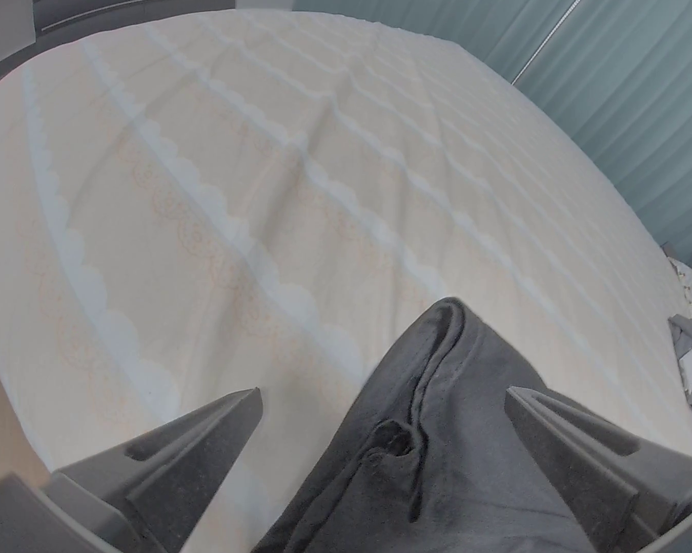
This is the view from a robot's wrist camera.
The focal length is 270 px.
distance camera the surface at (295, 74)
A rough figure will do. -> 25 cm
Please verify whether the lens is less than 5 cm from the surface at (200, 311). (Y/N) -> N
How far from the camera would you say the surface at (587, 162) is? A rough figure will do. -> 66 cm
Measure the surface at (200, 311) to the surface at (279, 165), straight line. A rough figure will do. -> 11 cm
